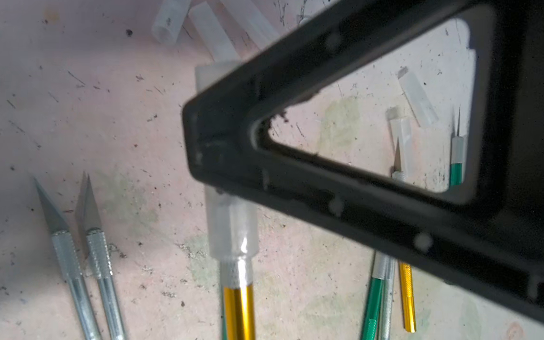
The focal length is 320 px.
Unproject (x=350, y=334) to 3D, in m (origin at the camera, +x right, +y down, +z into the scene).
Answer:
(0.054, 0.107, 0.215)

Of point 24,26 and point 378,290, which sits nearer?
point 24,26

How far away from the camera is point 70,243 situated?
0.137m

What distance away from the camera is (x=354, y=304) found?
21.8cm

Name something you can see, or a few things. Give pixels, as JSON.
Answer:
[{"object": "cap", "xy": [230, 223]}, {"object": "gold knife", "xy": [242, 335]}]

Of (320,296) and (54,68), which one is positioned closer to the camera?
(54,68)

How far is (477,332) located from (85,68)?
352mm

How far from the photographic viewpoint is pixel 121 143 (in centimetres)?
15.3

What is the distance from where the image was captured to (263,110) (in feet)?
0.222

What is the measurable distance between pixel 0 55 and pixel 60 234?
7.3cm

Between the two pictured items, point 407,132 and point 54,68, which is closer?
point 54,68

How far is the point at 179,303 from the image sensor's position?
0.160 m

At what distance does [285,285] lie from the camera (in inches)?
7.56

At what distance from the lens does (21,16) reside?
13.9 cm

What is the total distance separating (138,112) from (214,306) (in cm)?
10.3

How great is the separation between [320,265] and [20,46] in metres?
0.188

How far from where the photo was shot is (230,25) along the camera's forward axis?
0.617 feet

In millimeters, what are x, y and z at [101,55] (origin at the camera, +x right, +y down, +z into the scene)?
(-80, -49, 153)
